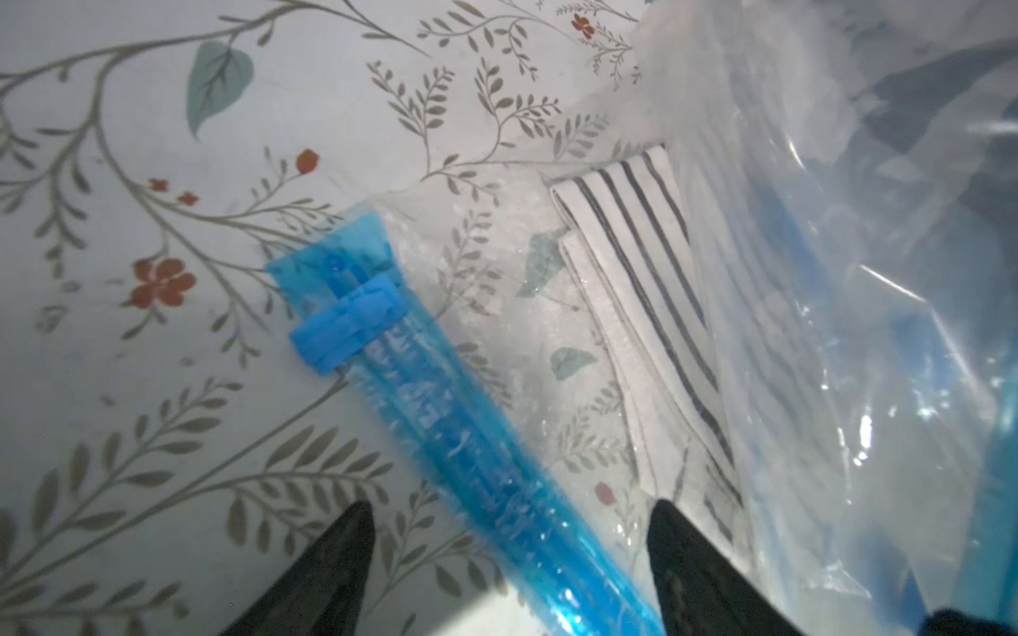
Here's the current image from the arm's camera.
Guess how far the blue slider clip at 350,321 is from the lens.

10.1 centimeters

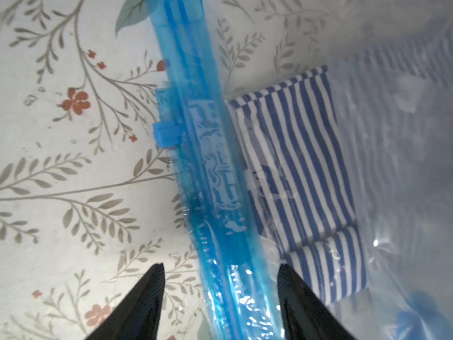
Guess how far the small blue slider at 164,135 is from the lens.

11.2 centimeters

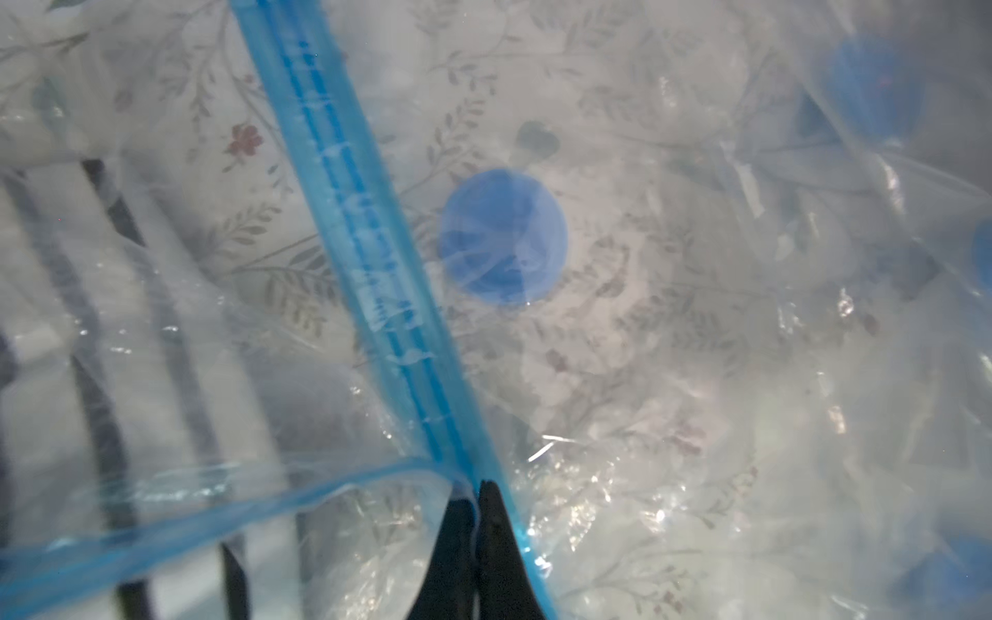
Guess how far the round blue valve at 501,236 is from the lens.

15.1 centimeters

